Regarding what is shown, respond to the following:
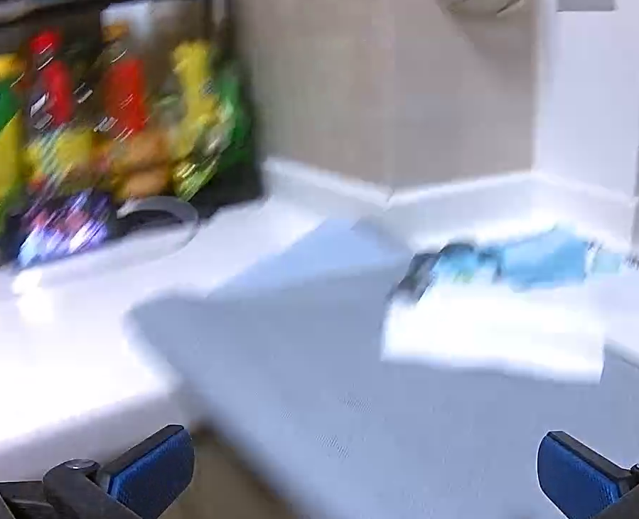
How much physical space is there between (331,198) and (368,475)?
0.447 m

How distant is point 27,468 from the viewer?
302mm

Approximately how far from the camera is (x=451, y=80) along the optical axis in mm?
544

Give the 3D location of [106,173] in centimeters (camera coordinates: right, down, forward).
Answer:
(-29.1, -12.0, 68.4)

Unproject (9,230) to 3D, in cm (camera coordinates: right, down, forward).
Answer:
(-41.1, -4.6, 62.1)

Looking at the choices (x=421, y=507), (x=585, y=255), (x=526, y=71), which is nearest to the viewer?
(x=421, y=507)

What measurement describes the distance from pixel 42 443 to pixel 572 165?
24.15 inches

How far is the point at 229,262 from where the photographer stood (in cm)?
57.4

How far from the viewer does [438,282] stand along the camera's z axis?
42.8 cm

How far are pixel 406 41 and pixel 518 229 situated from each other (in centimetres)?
25.6

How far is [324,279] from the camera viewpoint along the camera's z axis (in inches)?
18.33

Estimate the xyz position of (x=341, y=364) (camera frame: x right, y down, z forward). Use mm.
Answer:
(14, 66, 331)

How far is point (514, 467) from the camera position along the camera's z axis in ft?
0.758

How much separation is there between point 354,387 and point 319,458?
0.235 ft

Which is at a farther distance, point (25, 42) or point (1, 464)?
point (25, 42)

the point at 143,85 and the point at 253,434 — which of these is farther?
the point at 143,85

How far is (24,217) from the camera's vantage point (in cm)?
63.0

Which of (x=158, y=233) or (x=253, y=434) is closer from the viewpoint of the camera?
(x=253, y=434)

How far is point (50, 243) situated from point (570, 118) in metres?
0.672

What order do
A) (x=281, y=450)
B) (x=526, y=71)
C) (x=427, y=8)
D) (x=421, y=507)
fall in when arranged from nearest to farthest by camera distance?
(x=421, y=507), (x=281, y=450), (x=427, y=8), (x=526, y=71)

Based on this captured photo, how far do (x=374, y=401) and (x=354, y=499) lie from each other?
0.270 feet

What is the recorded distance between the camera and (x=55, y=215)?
64.8 cm

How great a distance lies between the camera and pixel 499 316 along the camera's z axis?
366mm
